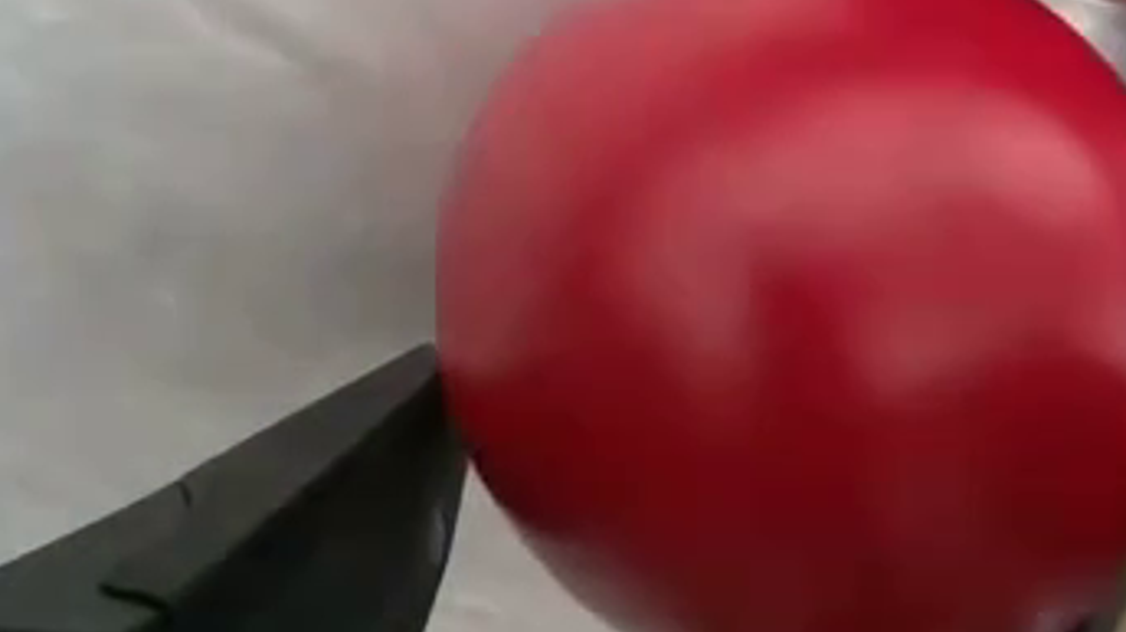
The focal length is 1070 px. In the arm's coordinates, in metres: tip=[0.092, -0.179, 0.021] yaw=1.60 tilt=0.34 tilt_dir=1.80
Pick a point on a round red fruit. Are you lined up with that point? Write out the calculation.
Round red fruit: pixel (819, 302)
Going straight down, the gripper lands at: (805, 392)
Error right in the picture ≈ -0.012 m
Error up in the picture ≈ 0.021 m
Picture right, in the arm's axes = (cos(yaw), sin(yaw)) = (cos(1.60), sin(1.60)) = (-0.029, 1.000)
Picture up, in the arm's axes = (-sin(yaw), cos(yaw)) = (-1.000, -0.029)
Move = error right · picture right + error up · picture up = -0.012 · (-0.029, 1.000) + 0.021 · (-1.000, -0.029) = (-0.021, -0.013) m
Goal = tip + move = (0.092, -0.179) + (-0.021, -0.013) = (0.071, -0.192) m
Distance to move = √((-0.021)² + (-0.013)²) = 0.025 m
Lined up (within 0.02 m)? 0.025 ≥ 0.02, so no
